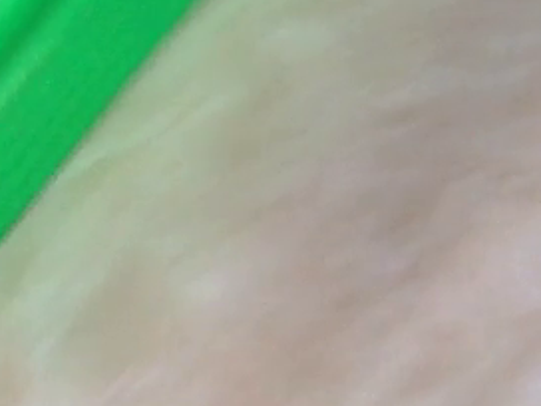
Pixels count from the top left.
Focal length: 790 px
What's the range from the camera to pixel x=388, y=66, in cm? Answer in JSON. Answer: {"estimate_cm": 32.8}
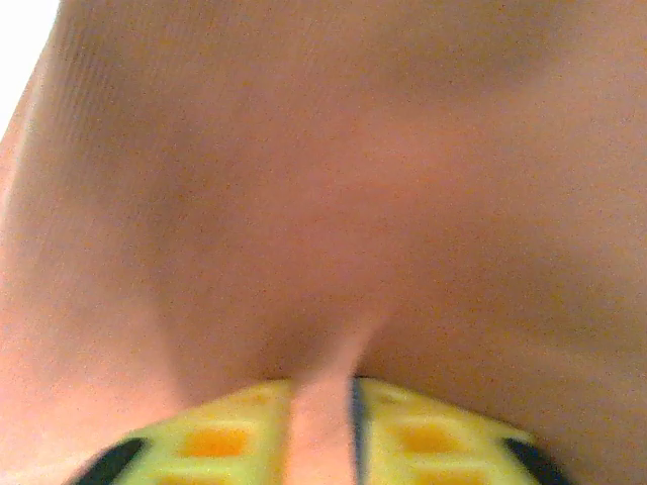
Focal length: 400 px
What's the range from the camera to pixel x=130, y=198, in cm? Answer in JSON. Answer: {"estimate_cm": 9.3}
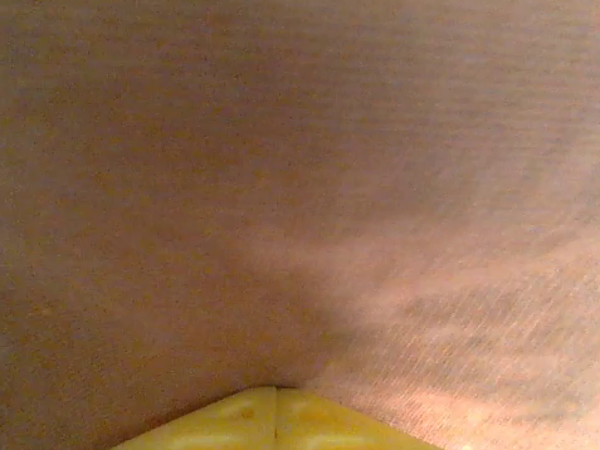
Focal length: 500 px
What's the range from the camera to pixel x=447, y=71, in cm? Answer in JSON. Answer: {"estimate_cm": 7.2}
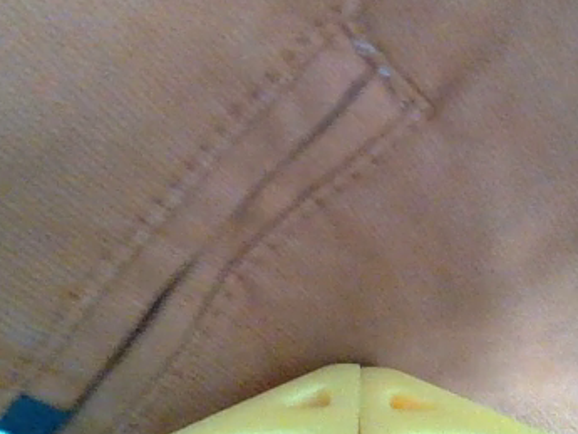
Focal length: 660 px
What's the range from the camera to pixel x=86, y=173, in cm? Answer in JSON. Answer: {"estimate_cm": 8.5}
